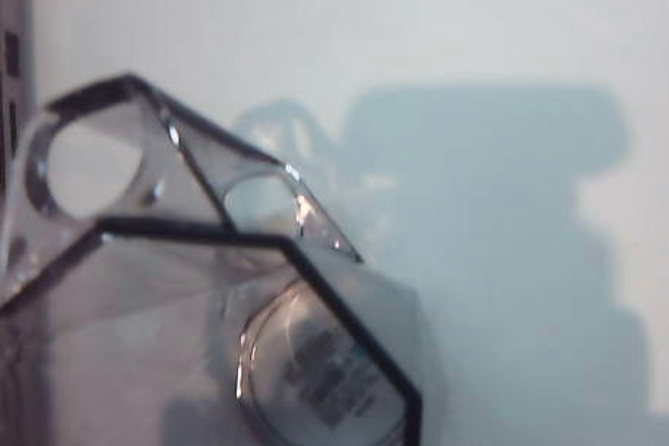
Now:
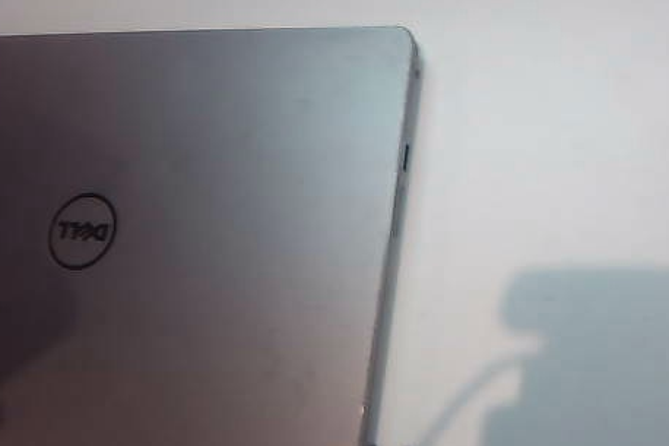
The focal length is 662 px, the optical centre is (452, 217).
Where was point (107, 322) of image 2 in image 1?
out of view
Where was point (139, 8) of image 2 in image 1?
out of view
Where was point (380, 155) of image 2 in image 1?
out of view
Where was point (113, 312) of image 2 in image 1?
out of view
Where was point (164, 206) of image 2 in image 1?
out of view
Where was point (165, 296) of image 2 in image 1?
out of view
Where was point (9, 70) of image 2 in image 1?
out of view
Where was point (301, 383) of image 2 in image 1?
out of view
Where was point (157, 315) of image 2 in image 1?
out of view
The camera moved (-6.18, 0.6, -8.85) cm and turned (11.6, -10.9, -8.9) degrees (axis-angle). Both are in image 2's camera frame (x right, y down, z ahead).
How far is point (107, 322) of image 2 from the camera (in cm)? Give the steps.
In image 1: out of view, so can't triangulate
Depth by eye: about 32.0 cm
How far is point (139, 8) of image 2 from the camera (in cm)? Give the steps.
In image 1: out of view, so can't triangulate
Depth by eye: about 39.6 cm
